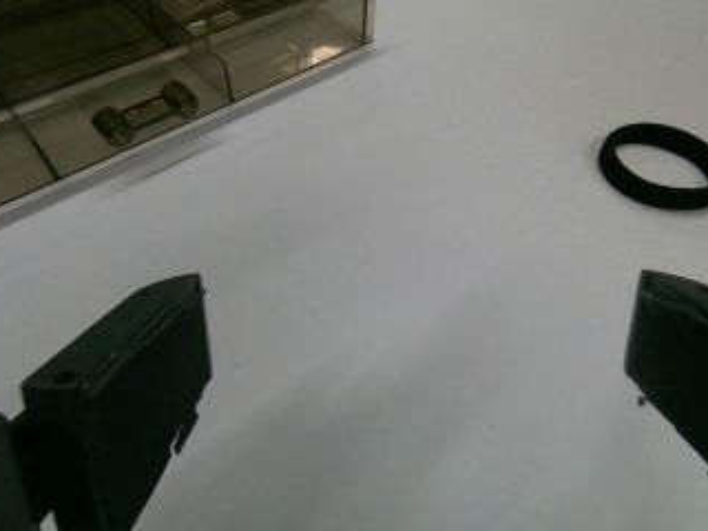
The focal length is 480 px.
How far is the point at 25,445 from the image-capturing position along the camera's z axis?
0.060m

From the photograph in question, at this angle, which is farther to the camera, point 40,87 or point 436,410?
point 40,87

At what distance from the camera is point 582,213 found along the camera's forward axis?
17.7 centimetres

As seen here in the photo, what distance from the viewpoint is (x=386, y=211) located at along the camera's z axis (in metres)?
0.174

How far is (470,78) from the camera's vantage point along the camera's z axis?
0.225 meters

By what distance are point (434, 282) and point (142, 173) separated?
4.54 inches

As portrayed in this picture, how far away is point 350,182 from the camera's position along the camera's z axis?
0.182m

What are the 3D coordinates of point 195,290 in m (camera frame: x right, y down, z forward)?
(-0.029, 0.005, 0.088)

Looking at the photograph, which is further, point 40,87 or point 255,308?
point 40,87

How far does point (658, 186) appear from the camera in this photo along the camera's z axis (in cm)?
17.6

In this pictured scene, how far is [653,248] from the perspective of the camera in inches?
6.61

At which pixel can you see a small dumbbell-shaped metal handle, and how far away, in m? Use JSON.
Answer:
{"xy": [142, 113], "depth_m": 0.169}

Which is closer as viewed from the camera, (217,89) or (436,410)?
(436,410)

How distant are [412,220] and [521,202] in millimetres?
43

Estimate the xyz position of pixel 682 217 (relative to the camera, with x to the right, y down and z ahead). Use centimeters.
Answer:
(12.4, -1.8, 17.7)

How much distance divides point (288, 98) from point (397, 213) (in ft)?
0.258

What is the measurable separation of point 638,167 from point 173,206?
18.3cm

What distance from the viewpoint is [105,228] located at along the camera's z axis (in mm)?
166
